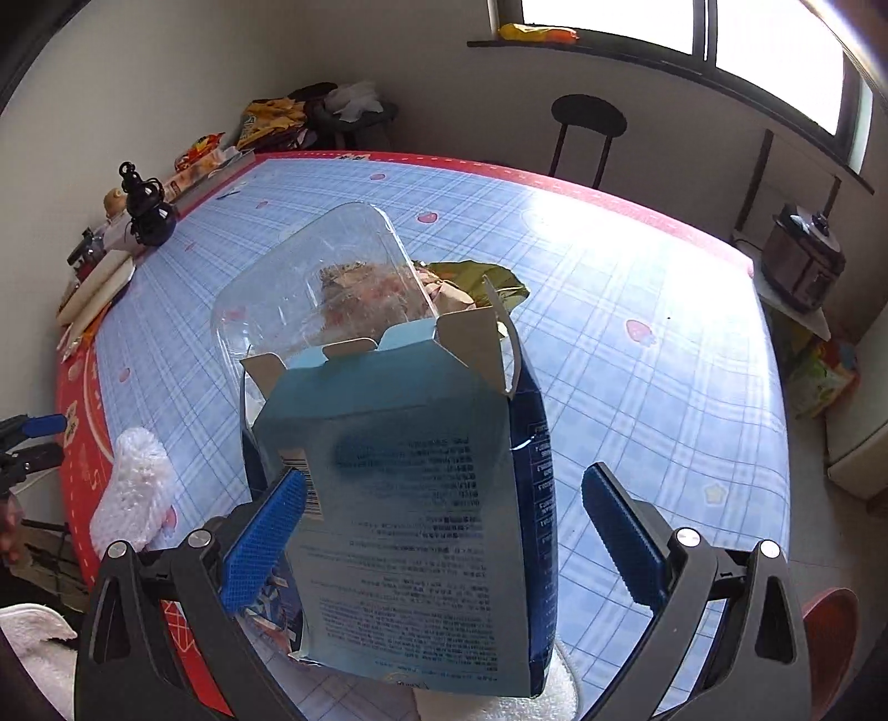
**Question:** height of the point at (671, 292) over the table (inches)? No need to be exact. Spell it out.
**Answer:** Zero inches.

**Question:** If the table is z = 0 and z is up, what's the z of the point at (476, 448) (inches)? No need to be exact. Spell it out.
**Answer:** Four inches.

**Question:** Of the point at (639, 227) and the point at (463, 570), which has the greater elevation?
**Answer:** The point at (463, 570).

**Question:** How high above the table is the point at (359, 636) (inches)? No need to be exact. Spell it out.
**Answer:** Two inches.

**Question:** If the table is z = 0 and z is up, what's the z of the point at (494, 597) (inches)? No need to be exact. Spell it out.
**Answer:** Three inches.

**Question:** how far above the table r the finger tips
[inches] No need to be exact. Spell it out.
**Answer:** Three inches.

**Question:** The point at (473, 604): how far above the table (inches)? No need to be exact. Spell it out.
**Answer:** Three inches.

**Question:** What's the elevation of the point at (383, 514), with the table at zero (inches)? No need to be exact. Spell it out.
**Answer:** Three inches.

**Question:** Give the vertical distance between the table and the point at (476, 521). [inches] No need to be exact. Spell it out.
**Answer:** Four inches.

